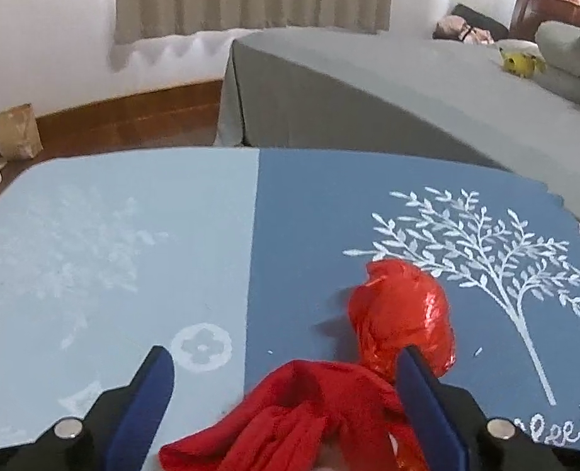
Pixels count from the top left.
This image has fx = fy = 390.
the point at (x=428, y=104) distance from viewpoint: 778 mm
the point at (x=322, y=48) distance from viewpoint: 1176 mm
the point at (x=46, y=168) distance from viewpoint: 365 mm
